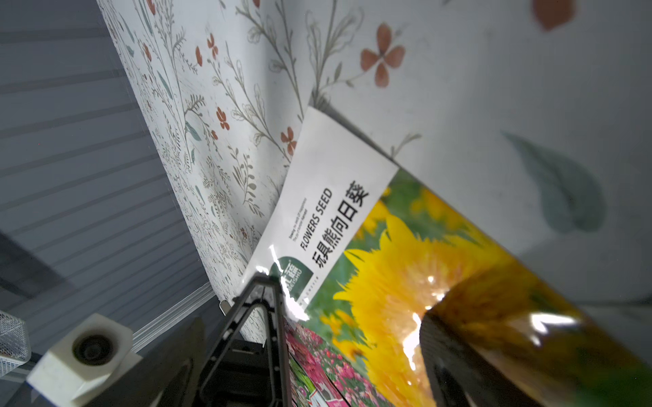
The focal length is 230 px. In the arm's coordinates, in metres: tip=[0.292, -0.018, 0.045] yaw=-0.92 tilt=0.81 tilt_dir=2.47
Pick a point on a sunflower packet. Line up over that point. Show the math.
Sunflower packet: at (374, 255)
Where the gripper would land: (369, 275)
Error right in the picture ≈ 0.000 m
Error up in the picture ≈ 0.014 m
Picture right, in the arm's axes = (cos(yaw), sin(yaw)) = (cos(-0.92), sin(-0.92)) = (0.606, -0.796)
Picture up, in the arm's axes = (-sin(yaw), cos(yaw)) = (0.796, 0.606)
Move = error right × picture right + error up × picture up = 0.000 × (0.606, -0.796) + 0.014 × (0.796, 0.606) = (0.011, 0.008) m
Goal = tip + move = (0.292, -0.018) + (0.011, 0.008) = (0.303, -0.010) m
Length of the move = √(0.011² + 0.008²) = 0.014 m
Lined up already (within 0.02 m)? 0.014 < 0.02, so yes
